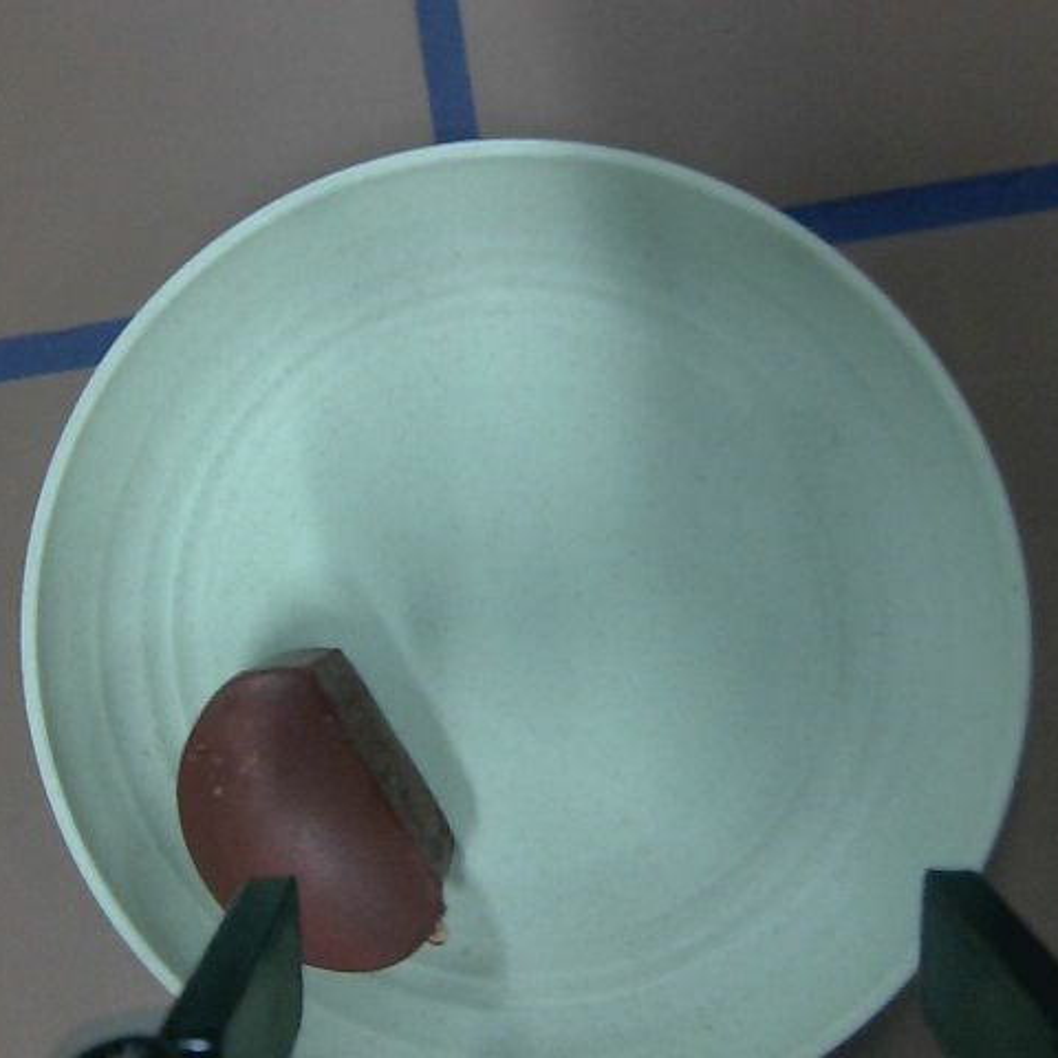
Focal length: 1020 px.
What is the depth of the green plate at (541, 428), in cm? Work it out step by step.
True span ~ 19.6 cm
Edge pixels: (25, 599), (1023, 599)
Span in pixels = 1023 - 25 = 998 px
Depth = focal length * true span / span in pixels = 1020 * 19.6 / 998 = 20.0 cm
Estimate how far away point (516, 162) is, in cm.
20.0
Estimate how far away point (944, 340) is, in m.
0.22
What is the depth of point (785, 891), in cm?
21.7
